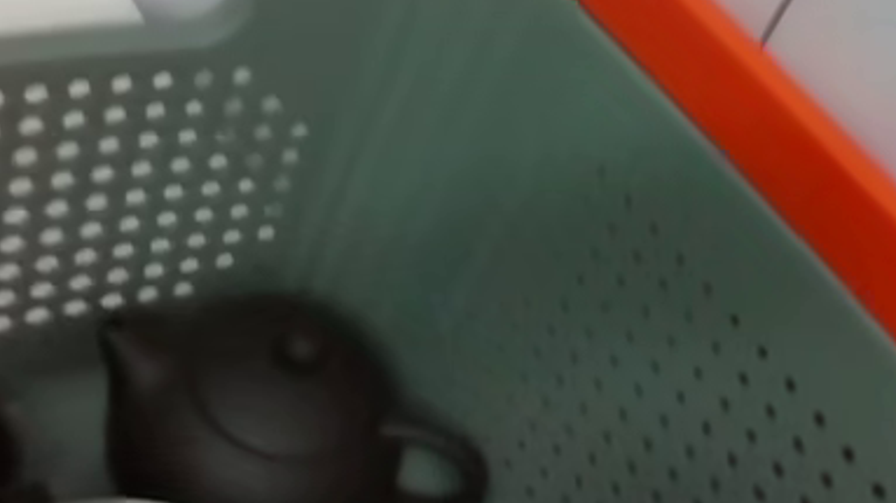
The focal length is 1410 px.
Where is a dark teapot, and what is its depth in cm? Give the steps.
Pixel: (256, 419)
Opposite edges: (109, 439), (417, 421)
Apparent size = √((417 − 109)² + (439 − 421)²) = 309 px
Actual size ≈ 8.2 cm
Depth = focal length × actual size / apparent size = 1410 × 8.2 / 309 = 37.4 cm
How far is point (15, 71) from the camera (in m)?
0.33
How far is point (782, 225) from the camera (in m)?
0.32
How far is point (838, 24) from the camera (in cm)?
31.9
